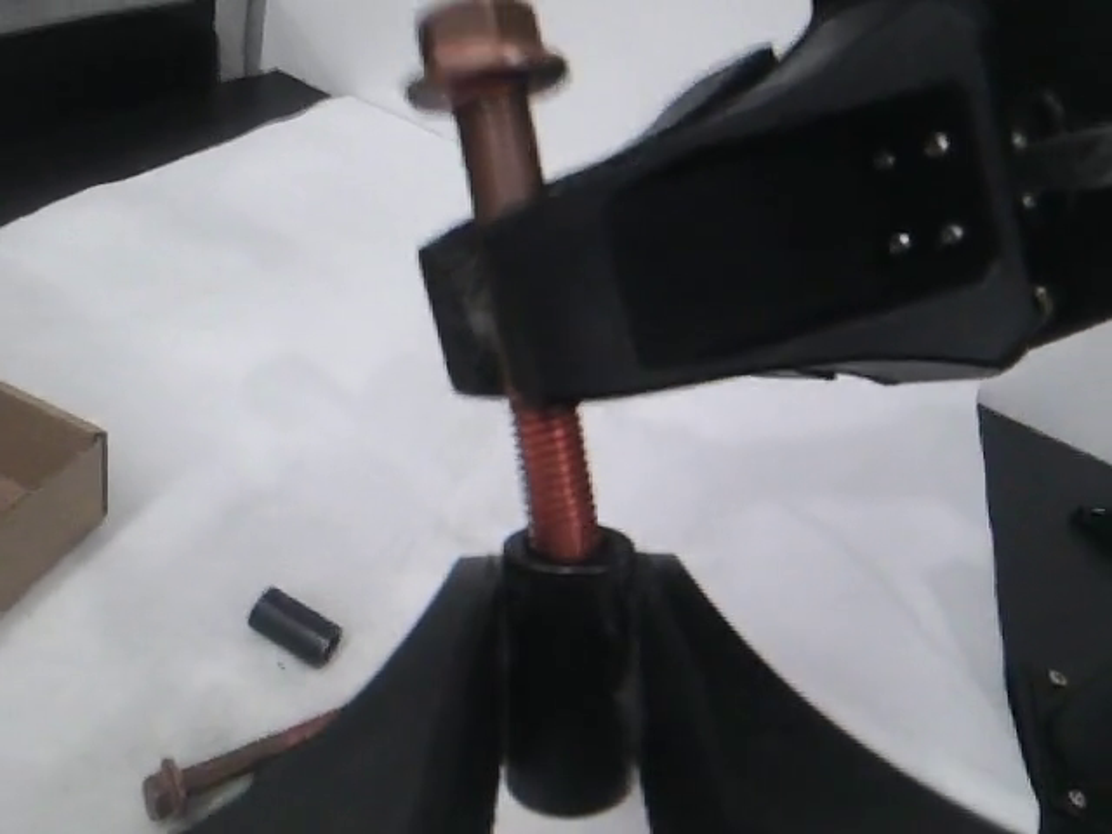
the loose sleeve seen at (292, 626) longest dimension: 3.7 cm.
farther target (the upright black sleeve seen at (565, 721), the loose sleeve seen at (292, 626)): The loose sleeve.
the copper bolt seen at (492, 105) depth estimate: 9.5 cm.
